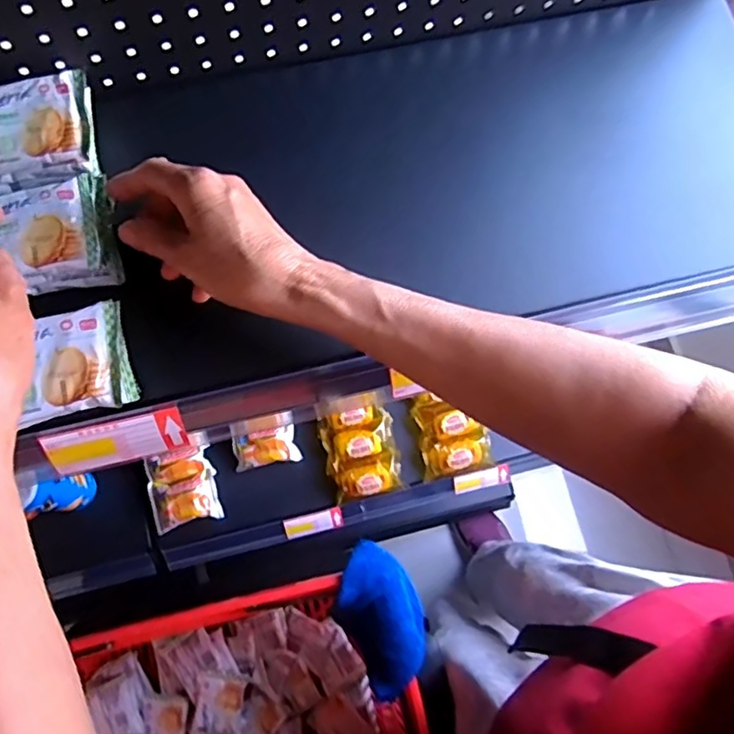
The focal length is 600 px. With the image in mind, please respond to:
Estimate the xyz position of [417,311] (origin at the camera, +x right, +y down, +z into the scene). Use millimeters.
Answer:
(28, -32, 343)

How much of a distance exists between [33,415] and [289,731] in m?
0.660

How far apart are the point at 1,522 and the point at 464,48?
1.540 ft

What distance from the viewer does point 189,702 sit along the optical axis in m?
0.803

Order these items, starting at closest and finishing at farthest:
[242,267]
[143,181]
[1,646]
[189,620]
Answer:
[1,646], [242,267], [143,181], [189,620]

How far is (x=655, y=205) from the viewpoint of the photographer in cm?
56.6

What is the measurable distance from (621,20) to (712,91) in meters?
0.097

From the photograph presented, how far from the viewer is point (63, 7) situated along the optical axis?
367 millimetres

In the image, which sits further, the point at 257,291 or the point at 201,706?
the point at 201,706

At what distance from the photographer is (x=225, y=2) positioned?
0.399 meters

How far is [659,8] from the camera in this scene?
1.639 ft

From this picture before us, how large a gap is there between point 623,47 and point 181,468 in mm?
785

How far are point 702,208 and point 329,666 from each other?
719 mm

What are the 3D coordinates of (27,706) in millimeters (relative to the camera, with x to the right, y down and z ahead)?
(-146, 145, 254)

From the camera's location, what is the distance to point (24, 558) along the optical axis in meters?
0.280

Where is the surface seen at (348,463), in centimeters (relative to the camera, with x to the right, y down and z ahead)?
(-3.0, 15.1, 95.3)

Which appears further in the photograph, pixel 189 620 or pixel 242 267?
pixel 189 620

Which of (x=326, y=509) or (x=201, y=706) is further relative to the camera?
(x=326, y=509)

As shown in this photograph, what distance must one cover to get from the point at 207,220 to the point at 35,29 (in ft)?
0.595

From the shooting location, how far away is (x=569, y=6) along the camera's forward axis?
0.483 metres

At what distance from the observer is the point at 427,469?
3.150 ft

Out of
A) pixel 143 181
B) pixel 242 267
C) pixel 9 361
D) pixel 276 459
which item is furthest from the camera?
pixel 276 459

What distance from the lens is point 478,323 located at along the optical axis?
1.121 feet
